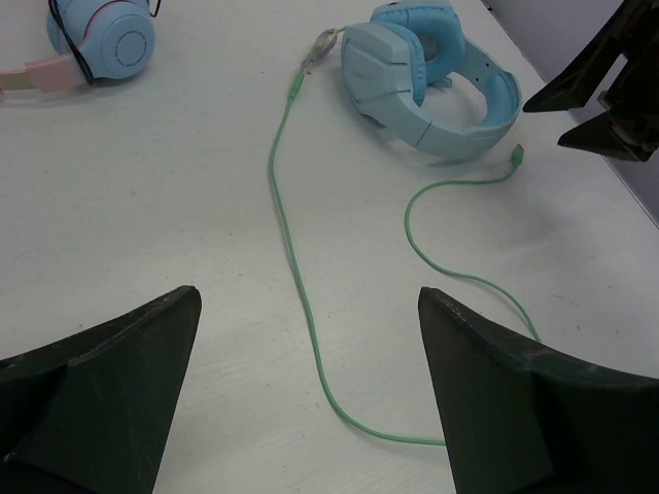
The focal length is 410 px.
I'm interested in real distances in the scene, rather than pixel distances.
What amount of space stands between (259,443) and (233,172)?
236 millimetres

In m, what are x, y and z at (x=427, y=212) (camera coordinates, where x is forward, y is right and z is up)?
(0.429, 0.113, 0.041)

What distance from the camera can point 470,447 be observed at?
0.328 ft

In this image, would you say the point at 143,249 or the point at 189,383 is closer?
the point at 189,383

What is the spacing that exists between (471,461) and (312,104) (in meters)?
0.419

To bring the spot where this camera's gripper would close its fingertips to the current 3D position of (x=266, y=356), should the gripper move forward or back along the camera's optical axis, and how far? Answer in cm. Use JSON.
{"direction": "forward", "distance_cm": 16.5}

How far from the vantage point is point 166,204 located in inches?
13.76

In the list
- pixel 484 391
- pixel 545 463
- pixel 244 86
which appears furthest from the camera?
pixel 244 86

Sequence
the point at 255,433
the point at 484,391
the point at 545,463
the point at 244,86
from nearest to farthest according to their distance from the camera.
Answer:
the point at 545,463
the point at 484,391
the point at 255,433
the point at 244,86

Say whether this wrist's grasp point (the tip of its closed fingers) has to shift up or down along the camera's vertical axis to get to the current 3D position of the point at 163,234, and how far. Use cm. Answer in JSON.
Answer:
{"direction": "up", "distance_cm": 3.1}

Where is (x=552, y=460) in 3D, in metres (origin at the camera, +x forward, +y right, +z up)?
(0.065, 0.037, -0.034)

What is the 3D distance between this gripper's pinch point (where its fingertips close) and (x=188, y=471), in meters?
0.194

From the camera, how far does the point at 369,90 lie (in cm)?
42.9

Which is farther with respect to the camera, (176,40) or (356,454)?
(176,40)

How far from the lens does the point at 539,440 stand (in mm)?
67

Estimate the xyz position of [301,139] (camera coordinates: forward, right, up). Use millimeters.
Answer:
(426, -22, 117)

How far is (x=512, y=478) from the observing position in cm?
7.8

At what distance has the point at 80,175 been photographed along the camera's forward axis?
0.340m

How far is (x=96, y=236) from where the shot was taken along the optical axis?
320 mm

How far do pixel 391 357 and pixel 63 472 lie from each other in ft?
0.960

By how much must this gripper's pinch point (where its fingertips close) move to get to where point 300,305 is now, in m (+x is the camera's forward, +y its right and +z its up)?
(0.192, -0.013, -0.029)

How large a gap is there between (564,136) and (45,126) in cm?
51.3

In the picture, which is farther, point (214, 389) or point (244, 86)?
point (244, 86)

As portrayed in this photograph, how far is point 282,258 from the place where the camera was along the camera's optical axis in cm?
35.7

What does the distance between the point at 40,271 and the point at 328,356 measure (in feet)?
0.748

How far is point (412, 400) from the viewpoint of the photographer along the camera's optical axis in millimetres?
331

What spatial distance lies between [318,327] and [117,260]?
16.9 cm
